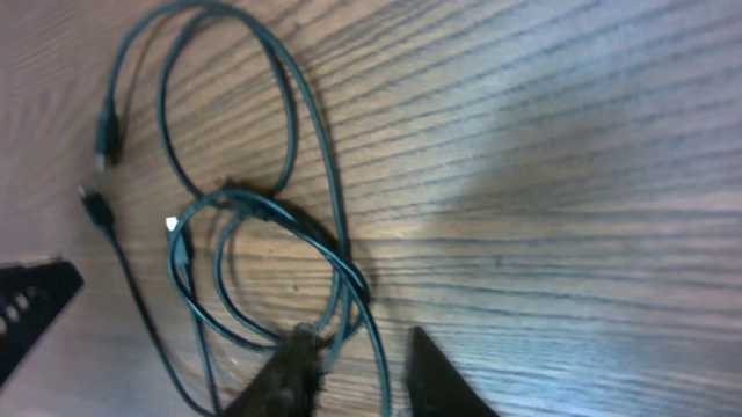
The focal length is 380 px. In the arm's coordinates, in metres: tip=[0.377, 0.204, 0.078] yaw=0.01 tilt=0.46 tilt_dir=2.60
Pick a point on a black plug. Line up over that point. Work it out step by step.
Black plug: at (109, 140)
Spot straight below the gripper: (441, 249)
Gap right in the image ~ -0.214 m
Gap up in the image ~ 0.047 m
Image right, in the arm's axes = (cos(yaw), sin(yaw)) = (cos(0.01), sin(0.01)) = (1.000, 0.010)
Image up, in the arm's axes = (-sin(yaw), cos(yaw)) = (-0.010, 1.000)
Move = gap right * image right + gap up * image up = -0.214 * (1.000, 0.010) + 0.047 * (-0.010, 1.000) = (-0.214, 0.045) m
Goal = tip + move = (0.377, 0.204) + (-0.214, 0.045) = (0.163, 0.249) m
Length of the move = sqrt((-0.214)**2 + 0.045**2) = 0.219 m
Lined up to begin with (within 0.02 m)? 0.219 >= 0.02, so no
